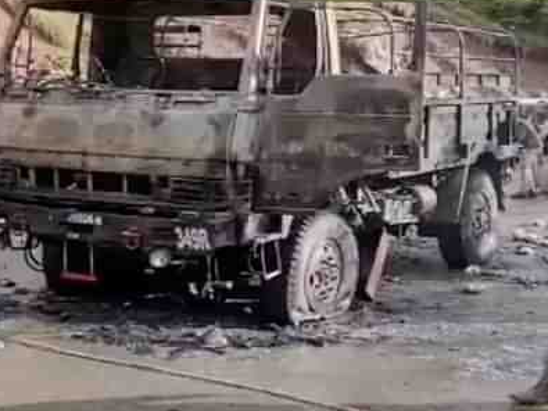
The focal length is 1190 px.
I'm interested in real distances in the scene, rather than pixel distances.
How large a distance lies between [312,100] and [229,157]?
2.32 ft

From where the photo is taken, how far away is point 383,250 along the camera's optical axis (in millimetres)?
9287

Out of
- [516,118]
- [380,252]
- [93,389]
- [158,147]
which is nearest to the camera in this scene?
[93,389]

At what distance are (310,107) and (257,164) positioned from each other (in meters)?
0.53

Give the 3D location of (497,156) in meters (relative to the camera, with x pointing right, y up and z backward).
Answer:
(2.08, 0.46, -11.10)

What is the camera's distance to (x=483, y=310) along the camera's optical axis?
906cm

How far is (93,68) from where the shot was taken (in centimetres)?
936

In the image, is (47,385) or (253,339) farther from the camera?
(253,339)

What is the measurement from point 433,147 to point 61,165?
2.86 metres

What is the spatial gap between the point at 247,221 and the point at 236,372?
1.11m

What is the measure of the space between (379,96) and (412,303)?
218 centimetres

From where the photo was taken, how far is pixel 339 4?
841 cm

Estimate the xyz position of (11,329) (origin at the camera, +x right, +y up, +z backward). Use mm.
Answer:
(-1790, -848, -8071)

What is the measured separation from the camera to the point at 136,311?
28.8 feet

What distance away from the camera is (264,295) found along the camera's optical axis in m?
8.11

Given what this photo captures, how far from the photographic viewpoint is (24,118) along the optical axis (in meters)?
8.27

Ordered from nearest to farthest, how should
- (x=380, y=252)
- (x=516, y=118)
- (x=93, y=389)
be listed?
1. (x=93, y=389)
2. (x=380, y=252)
3. (x=516, y=118)

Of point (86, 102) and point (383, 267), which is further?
point (383, 267)

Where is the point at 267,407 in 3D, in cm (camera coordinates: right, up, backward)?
(-4, -106, -626)

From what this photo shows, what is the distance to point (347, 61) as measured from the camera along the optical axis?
370 inches

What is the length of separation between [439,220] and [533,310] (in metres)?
1.42

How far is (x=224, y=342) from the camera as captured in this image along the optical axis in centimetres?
769

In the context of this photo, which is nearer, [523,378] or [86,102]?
[523,378]
